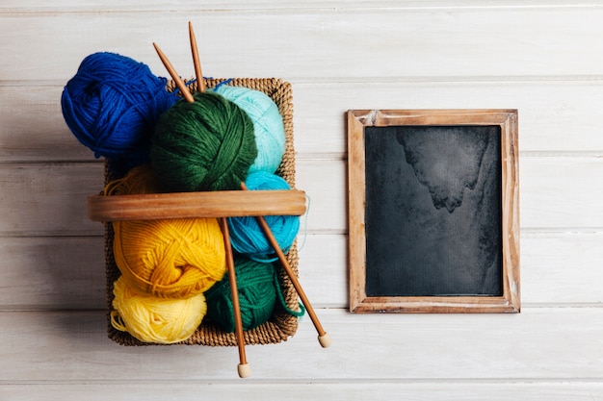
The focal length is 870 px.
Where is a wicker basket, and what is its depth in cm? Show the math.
Position in the image: (287, 288)
Edges: (204, 343), (277, 80)
Apparent span = √((277 − 204)² + (343 − 80)²) = 273 px
Physical span ≈ 28.7 cm
Depth = focal length × physical span ÷ apparent span = 870 × 28.7 ÷ 273 = 91.5 cm
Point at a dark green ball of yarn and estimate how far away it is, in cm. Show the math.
Position in the image: (203, 145)
Edges: (153, 165), (252, 125)
Apparent span = √((252 − 153)² + (165 − 125)²) = 107 px
Physical span ≈ 9.7 cm
Depth = focal length × physical span ÷ apparent span = 870 × 9.7 ÷ 107 = 78.9 cm
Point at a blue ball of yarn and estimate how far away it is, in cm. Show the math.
Position in the image: (115, 105)
Edges: (88, 56), (144, 161)
Apparent span = √((144 − 88)² + (161 − 56)²) = 119 px
Physical span ≈ 11.3 cm
Depth = focal length × physical span ÷ apparent span = 870 × 11.3 ÷ 119 = 82.6 cm
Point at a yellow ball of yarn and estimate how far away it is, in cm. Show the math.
Position in the image: (166, 247)
Edges: (107, 187), (208, 288)
Apparent span = √((208 − 107)² + (288 − 187)²) = 143 px
Physical span ≈ 13.3 cm
Depth = focal length × physical span ÷ apparent span = 870 × 13.3 ÷ 143 = 80.9 cm
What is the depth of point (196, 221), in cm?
80.8
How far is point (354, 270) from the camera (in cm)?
101.4
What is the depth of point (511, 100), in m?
1.021
